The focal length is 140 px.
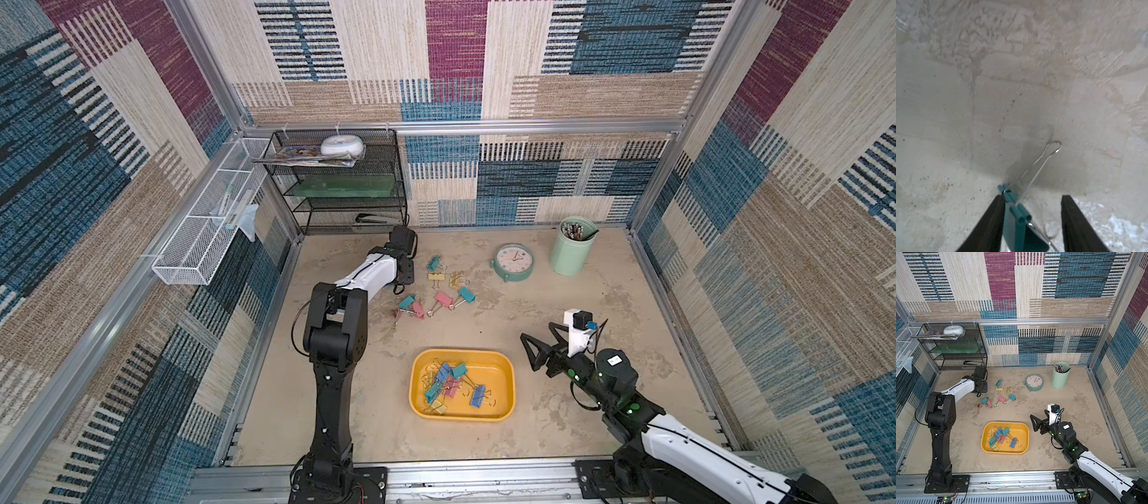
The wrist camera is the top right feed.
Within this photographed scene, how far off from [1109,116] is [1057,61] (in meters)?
0.064

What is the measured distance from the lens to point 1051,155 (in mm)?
121

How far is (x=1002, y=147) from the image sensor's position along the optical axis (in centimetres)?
13.1

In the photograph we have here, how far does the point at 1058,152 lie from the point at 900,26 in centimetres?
21.4

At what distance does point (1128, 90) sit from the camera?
0.356ft

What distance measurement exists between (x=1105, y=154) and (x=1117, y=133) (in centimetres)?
1.9

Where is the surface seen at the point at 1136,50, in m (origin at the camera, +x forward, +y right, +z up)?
(0.108, 0.096, 0.059)

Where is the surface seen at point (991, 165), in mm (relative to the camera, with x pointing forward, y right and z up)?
(133, -27, -33)

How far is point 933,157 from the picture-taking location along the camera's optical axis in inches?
5.81

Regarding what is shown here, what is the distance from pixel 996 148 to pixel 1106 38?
0.134m

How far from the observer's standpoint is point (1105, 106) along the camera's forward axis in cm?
11.2

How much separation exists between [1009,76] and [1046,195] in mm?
105

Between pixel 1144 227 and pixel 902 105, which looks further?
pixel 902 105

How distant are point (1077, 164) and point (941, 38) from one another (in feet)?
0.588

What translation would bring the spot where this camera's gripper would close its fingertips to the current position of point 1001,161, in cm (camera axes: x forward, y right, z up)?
(3.5, -2.7, 1.8)

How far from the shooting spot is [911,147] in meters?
0.154

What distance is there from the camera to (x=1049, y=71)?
12.5 centimetres

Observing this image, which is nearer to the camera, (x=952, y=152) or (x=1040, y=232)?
(x=1040, y=232)

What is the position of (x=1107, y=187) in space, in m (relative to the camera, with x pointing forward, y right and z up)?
(0.109, 0.069, -0.046)

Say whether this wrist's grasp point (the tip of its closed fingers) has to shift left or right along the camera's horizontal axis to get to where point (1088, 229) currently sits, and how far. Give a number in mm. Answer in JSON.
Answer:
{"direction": "right", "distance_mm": 23}

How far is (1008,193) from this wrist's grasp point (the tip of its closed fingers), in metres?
0.023

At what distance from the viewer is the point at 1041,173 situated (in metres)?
0.122

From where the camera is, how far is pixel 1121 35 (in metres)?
0.112

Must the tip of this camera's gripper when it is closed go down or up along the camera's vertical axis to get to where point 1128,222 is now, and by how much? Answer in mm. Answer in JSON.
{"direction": "down", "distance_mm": 22}

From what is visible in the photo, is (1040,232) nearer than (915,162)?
Yes
